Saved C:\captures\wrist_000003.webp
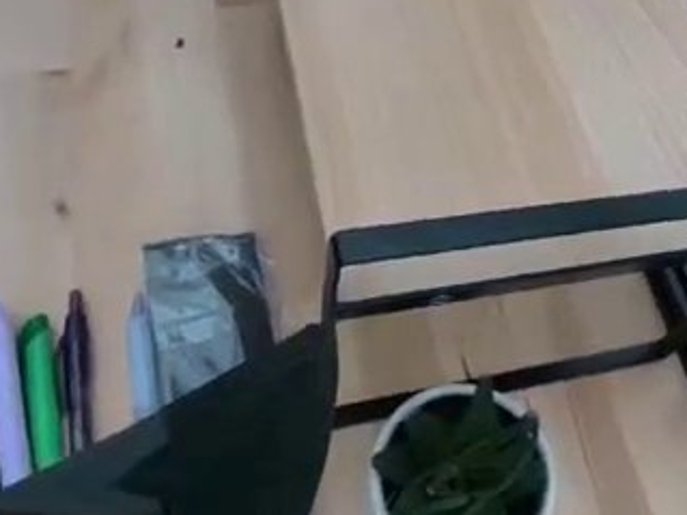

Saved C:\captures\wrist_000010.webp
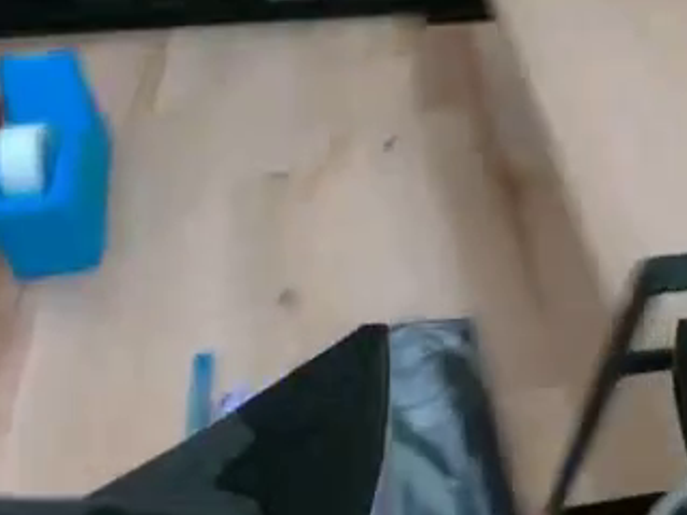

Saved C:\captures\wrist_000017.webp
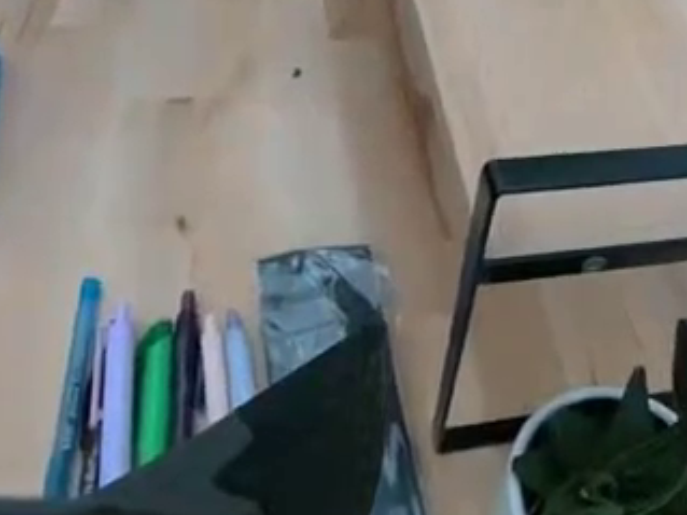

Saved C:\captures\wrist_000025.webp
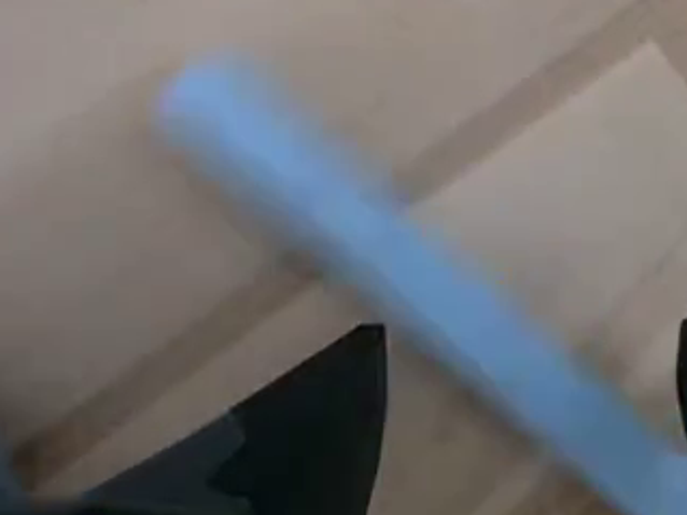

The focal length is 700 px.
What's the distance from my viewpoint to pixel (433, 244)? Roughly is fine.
The camera sees pixel (433, 244) at a depth of 12 cm.

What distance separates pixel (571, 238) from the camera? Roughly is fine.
The distance from the camera to pixel (571, 238) is 12 cm.

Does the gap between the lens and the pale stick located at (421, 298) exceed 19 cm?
No

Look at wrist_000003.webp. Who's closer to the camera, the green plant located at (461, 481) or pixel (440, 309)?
Of the green plant located at (461, 481) and pixel (440, 309), nearest the camera position is the green plant located at (461, 481).

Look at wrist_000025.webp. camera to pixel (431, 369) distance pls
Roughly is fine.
Looking through the camera, pixel (431, 369) is about 11 cm away.

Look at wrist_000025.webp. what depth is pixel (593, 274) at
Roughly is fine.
The image puts pixel (593, 274) at a depth of 12 cm.

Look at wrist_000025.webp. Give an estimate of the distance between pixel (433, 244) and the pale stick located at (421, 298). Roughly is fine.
The segment joining pixel (433, 244) and the pale stick located at (421, 298) has a length of 1 cm.

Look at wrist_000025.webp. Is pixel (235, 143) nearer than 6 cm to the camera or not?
No

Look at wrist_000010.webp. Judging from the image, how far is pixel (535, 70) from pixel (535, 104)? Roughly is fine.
The segment joining pixel (535, 70) and pixel (535, 104) has a length of 2 cm.

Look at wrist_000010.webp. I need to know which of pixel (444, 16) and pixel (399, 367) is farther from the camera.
As for pixel (444, 16) and pixel (399, 367), the farther away is pixel (444, 16).

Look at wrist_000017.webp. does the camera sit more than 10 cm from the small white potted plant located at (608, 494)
Yes

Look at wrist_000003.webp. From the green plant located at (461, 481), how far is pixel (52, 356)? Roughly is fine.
The real-world distance between the green plant located at (461, 481) and pixel (52, 356) is approximately 21 cm.

